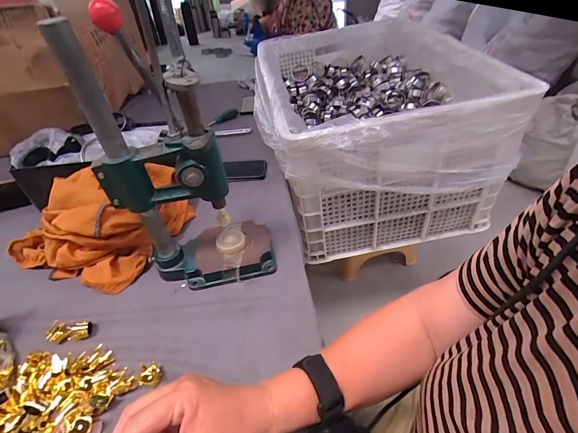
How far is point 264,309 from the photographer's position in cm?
49.6

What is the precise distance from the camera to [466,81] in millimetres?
897

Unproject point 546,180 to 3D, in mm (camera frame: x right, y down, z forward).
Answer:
(1436, -203, 1781)

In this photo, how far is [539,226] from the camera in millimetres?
250

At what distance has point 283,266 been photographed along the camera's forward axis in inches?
22.33

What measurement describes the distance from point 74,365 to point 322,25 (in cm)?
197.4

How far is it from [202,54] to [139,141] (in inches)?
55.13

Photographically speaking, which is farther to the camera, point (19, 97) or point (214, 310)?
point (19, 97)

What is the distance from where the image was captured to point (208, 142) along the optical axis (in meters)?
0.422

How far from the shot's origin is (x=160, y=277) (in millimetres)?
565

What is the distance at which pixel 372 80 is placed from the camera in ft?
4.076

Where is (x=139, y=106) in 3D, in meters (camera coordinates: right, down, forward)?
(-0.484, -0.357, 1.035)

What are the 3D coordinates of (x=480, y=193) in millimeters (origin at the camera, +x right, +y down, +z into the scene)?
(519, -63, 867)

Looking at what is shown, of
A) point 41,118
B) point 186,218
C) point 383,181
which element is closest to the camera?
point 186,218

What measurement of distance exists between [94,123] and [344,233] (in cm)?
66.0

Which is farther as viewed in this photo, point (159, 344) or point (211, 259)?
point (211, 259)

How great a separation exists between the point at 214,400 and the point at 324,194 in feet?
1.892

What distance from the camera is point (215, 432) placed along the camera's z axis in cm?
25.5

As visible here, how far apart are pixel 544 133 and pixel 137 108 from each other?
2.018m

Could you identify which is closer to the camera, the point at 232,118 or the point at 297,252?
the point at 297,252

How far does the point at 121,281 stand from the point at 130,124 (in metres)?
0.467

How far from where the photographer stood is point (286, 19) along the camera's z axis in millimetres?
2064

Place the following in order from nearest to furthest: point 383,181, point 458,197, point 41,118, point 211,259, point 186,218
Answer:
point 211,259 < point 186,218 < point 383,181 < point 458,197 < point 41,118
